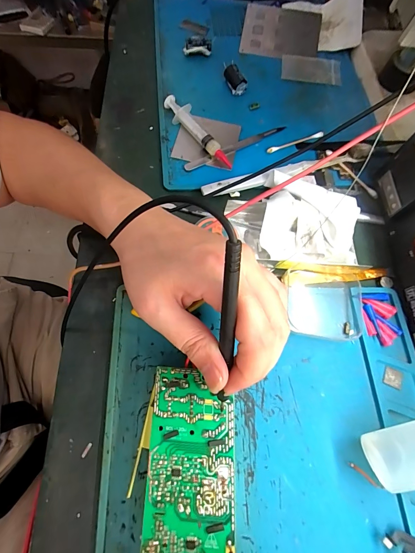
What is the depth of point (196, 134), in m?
0.316
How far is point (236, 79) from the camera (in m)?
0.347
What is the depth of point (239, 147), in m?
0.326
